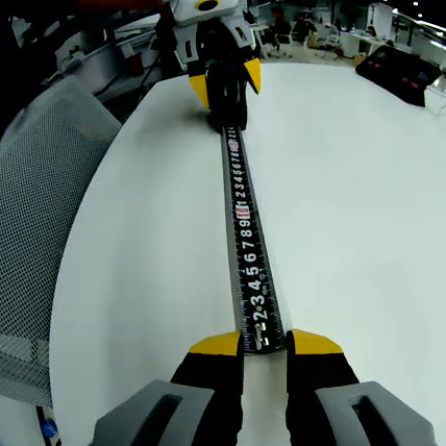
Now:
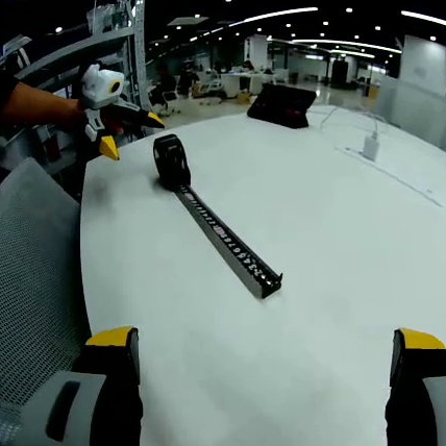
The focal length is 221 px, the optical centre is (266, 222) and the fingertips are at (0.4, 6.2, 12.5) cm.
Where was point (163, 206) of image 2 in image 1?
[201, 150]
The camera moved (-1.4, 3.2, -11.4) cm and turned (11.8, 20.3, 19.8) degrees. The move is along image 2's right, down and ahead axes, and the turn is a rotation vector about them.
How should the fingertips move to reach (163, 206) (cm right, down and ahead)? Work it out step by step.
In image 1: (201, 150)
Lens distortion: small
Without the rotation = (201, 150) rotated by (-11.8, -20.3, -19.8) degrees = (90, 233)
Shift in x = 90 - 163 = -73 px
Pixels from centre = 90 - 266 = -176 px
Depth = (focal length * move right - pixels from centre * move ahead) / shift = (221 * (-1.4) - (-176) * (-11.4)) / (-73) = (-309.4 - 2006.4) / (-73) = -2315.8 / (-73) = 31.7 cm
Right of the camera ≈ -16.0 cm
Down from the camera ≈ -2.4 cm
From the fingertips = (right, down, depth) - fingertips = (-16.0, -2.4, 31.7) - (0.4, 6.2, 12.5) = (-16.4, -8.6, 19.2) cm
Would closing now pinch that exact spot? no
